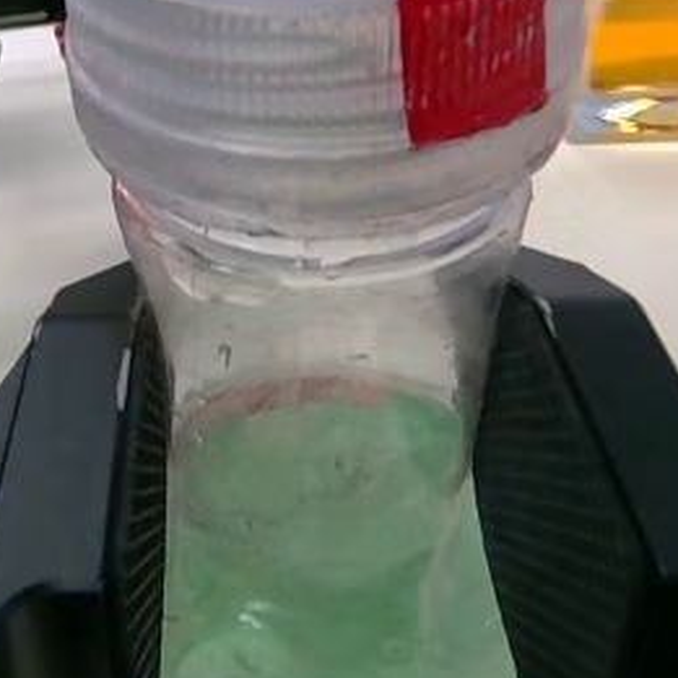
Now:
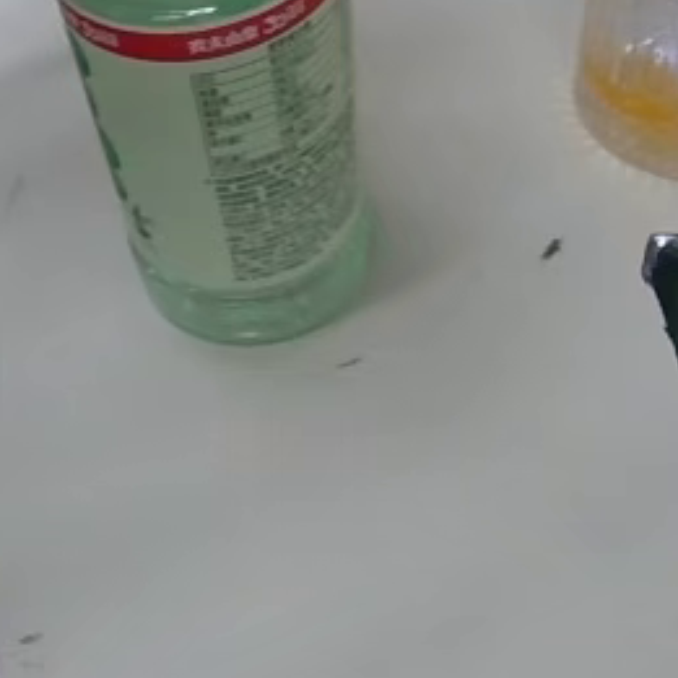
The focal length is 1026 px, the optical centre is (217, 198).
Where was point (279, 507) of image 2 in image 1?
out of view
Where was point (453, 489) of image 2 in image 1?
out of view
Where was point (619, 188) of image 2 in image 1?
out of view
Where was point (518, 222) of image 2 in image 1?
out of view
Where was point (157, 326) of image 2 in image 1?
out of view
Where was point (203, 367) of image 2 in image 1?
out of view
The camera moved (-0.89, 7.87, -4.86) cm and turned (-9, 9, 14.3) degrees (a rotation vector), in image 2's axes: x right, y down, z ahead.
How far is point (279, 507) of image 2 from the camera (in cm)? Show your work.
Same point in image 1: out of view, so can't triangulate
Depth ≈ 22.8 cm
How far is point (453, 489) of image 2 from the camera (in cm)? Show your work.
Same point in image 1: out of view, so can't triangulate
Depth ≈ 22.6 cm
